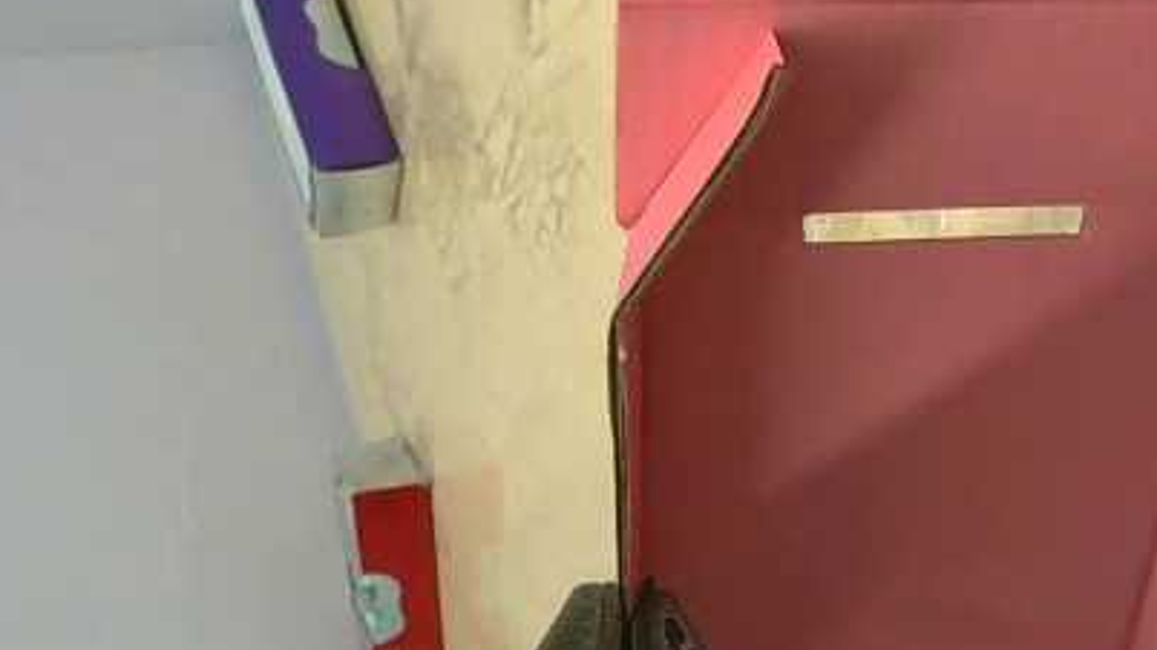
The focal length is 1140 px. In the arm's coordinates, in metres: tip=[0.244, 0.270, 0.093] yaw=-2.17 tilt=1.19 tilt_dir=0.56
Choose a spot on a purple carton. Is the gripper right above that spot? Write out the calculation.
Purple carton: at (326, 102)
Going straight down, the gripper lands at: (1095, 495)
Offset right in the picture ≈ -0.426 m
Offset up in the picture ≈ -0.005 m (measured in the arm's xy plane; from this camera angle, the point appears above the landing spot)
Picture right, in the arm's axes = (cos(yaw), sin(yaw)) = (cos(-2.17), sin(-2.17)) = (-0.564, -0.826)
Picture up, in the arm's axes = (-sin(yaw), cos(yaw)) = (0.826, -0.564)
Move = offset right · picture right + offset up · picture up = -0.426 · (-0.564, -0.826) + (-0.005) · (0.826, -0.564) = (0.236, 0.355) m
New position = tip + move = (0.244, 0.270) + (0.236, 0.355) = (0.480, 0.625) m
Length of the move = √(0.236² + 0.355²) = 0.426 m
Lined up (within 0.02 m)? 0.426 ≥ 0.02, so no
